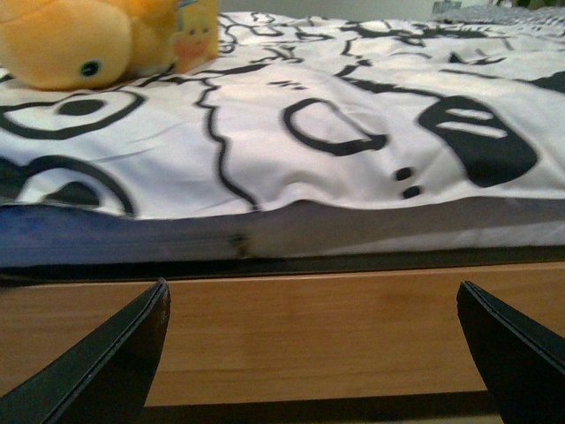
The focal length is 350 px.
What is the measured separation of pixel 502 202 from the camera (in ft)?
0.796

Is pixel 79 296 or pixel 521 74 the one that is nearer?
pixel 79 296

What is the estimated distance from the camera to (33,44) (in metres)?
0.254

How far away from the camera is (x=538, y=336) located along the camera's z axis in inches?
2.94

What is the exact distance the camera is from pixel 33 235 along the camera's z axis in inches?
8.71

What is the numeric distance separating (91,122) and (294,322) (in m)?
0.210

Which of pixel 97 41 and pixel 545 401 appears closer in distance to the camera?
pixel 545 401

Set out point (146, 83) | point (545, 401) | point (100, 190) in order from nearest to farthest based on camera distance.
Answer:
point (545, 401), point (100, 190), point (146, 83)

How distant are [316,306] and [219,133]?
0.151m

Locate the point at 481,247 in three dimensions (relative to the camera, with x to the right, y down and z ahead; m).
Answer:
(0.154, 0.025, 0.270)

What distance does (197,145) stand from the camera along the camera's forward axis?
0.223m

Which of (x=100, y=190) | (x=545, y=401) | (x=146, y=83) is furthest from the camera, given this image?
(x=146, y=83)

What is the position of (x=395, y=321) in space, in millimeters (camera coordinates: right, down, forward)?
(94, 88, 289)

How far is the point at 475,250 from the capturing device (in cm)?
27.2

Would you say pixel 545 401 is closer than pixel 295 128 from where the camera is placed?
Yes

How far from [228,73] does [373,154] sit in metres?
0.185

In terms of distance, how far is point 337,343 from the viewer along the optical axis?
301 millimetres

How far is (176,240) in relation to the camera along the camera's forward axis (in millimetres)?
232

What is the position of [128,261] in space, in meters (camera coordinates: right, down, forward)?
(-0.106, 0.031, 0.241)

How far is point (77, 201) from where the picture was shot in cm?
21.0

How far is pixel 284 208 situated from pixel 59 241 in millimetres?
147

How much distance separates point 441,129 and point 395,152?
0.148 feet
